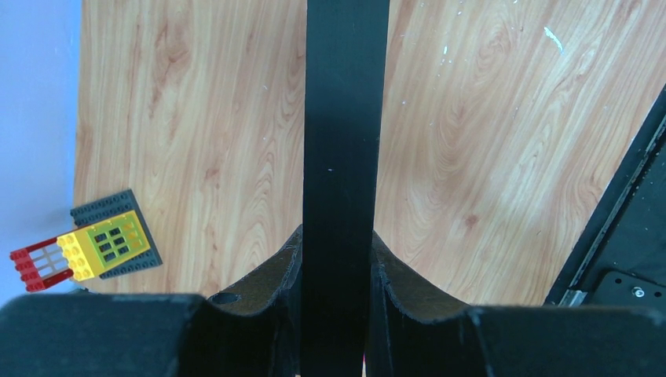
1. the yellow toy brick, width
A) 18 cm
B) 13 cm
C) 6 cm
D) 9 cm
C) 6 cm
